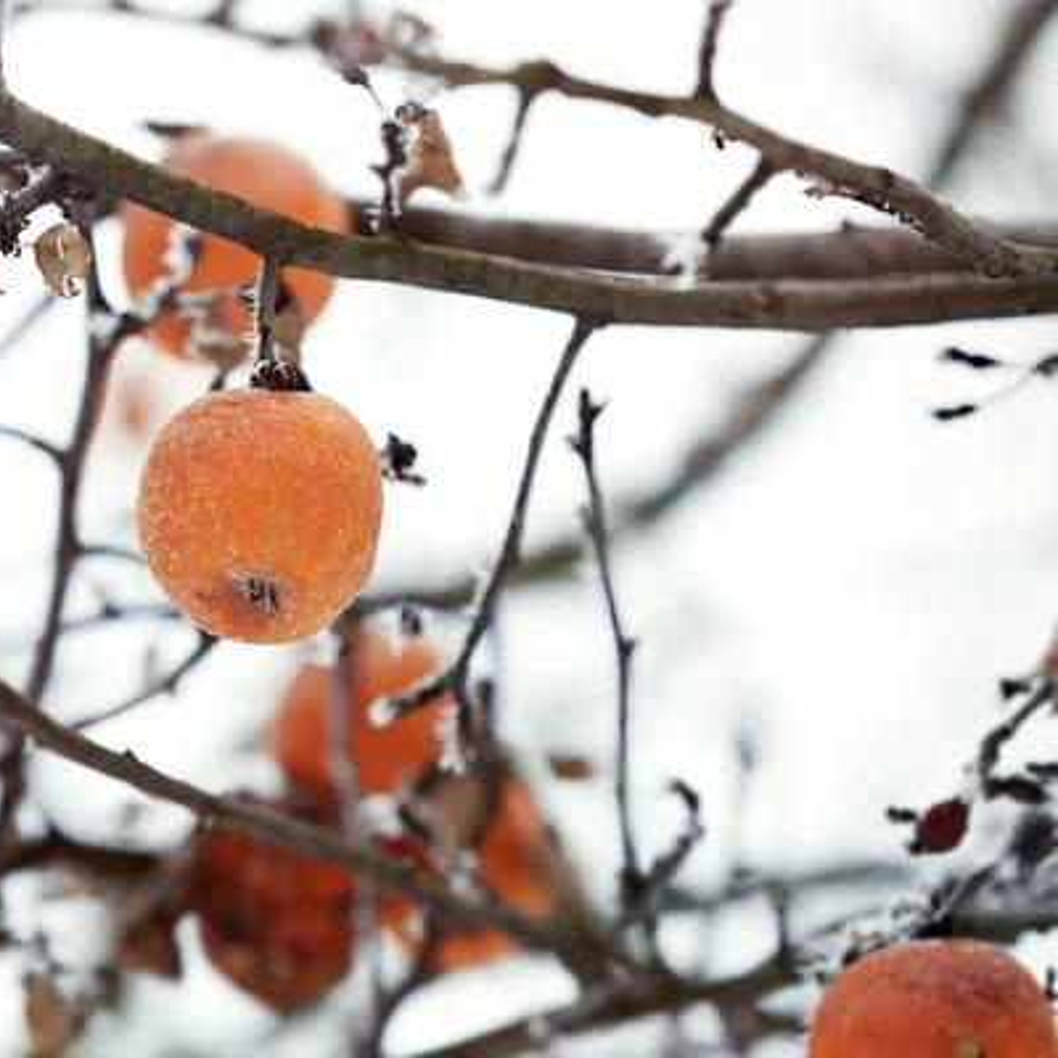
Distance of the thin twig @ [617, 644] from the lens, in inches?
Estimated at 20.1 inches.

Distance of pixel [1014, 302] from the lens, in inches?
Estimated at 19.1 inches.

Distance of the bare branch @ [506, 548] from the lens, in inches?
Estimated at 18.8 inches.

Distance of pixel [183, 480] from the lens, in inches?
Estimated at 16.6 inches.

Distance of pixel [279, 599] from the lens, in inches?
Estimated at 16.7 inches.

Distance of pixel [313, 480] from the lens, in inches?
Estimated at 16.4 inches.

